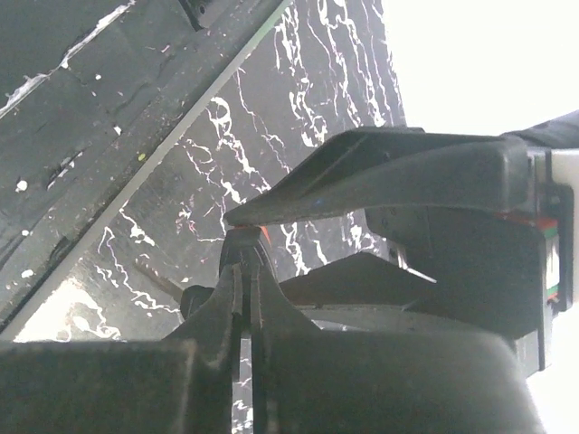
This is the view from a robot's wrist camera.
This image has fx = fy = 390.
<question>does pixel (257,155) exceed 200 millimetres in distance from the camera
Write 1 for yes and 0 for no.</question>
<answer>1</answer>
<question>does pixel (401,271) exceed 120 millimetres in distance from the camera
Write 1 for yes and 0 for no.</question>
<answer>1</answer>
<question>does pixel (345,288) exceed 80 millimetres in distance from the camera
Write 1 for yes and 0 for no.</question>
<answer>1</answer>
